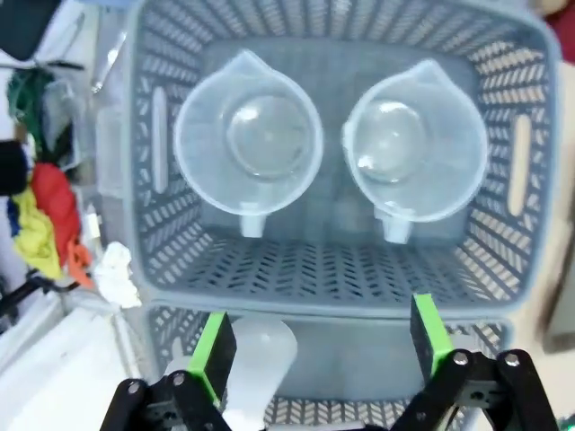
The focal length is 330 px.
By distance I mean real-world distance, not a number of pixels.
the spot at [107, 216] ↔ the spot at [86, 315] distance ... 574 millimetres
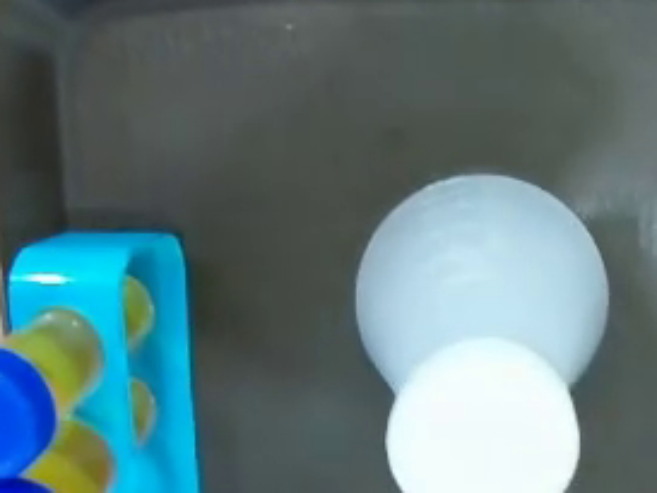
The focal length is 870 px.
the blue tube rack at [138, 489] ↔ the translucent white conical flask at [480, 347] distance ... 157 millimetres
